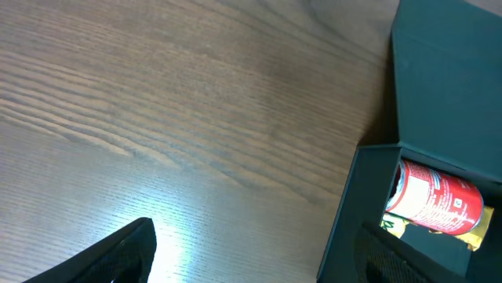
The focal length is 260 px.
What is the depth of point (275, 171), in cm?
31.8
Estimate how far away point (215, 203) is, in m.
0.309
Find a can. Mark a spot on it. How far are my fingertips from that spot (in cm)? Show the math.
Where the fingertips would meet: pixel (250, 232), depth ≈ 9.5 cm
Can: pixel (434, 199), depth ≈ 26.2 cm
Forward = object depth − fingertip depth = 26.2 − 9.5 = 16.7 cm
Right of the fingertips ≈ 19.0 cm
Down from the fingertips ≈ 2.6 cm
Straight-line distance = √(forward² + right² + down²) = √(16.7² + 19.0² + 2.6²) = 25.4 cm
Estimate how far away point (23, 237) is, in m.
0.286
